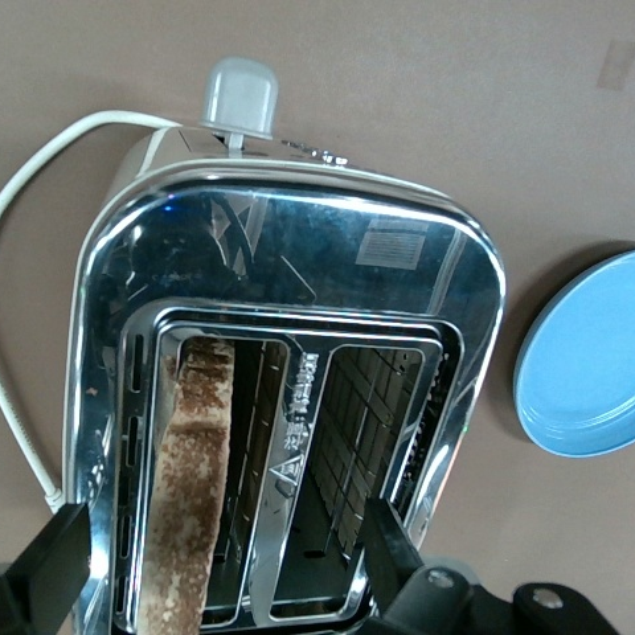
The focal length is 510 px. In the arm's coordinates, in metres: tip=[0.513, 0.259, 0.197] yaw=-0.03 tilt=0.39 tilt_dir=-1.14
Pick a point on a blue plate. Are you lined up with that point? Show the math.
Blue plate: pixel (597, 382)
Going straight down, the gripper lands at: (189, 290)
Error right in the image ≈ 0.353 m
Error up in the image ≈ -0.122 m
Image right, in the arm's axes = (cos(yaw), sin(yaw)) = (cos(-0.03), sin(-0.03)) = (1.000, -0.030)
Image up, in the arm's axes = (-sin(yaw), cos(yaw)) = (0.030, 1.000)
Move = error right × image right + error up × image up = 0.353 × (1.000, -0.030) + (-0.122) × (0.030, 1.000) = (0.349, -0.133) m
Target = tip + move = (0.513, 0.259) + (0.349, -0.133) = (0.862, 0.126) m
Distance to move = √(0.349² + (-0.133)²) = 0.373 m
Lined up (within 0.02 m)? 0.373 ≥ 0.02, so no
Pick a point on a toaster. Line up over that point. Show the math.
Toaster: pixel (353, 287)
Going straight down, the gripper lands at: (189, 290)
Error right in the image ≈ 0.047 m
Error up in the image ≈ 0.065 m
Image right, in the arm's axes = (cos(yaw), sin(yaw)) = (cos(-0.03), sin(-0.03)) = (1.000, -0.030)
Image up, in the arm's axes = (-sin(yaw), cos(yaw)) = (0.030, 1.000)
Move = error right × image right + error up × image up = 0.047 × (1.000, -0.030) + 0.065 × (0.030, 1.000) = (0.049, 0.064) m
Target = tip + move = (0.513, 0.259) + (0.049, 0.064) = (0.562, 0.323) m
Distance to move = √(0.049² + 0.064²) = 0.081 m
Lined up before the move (within 0.02 m)? 0.081 ≥ 0.02, so no
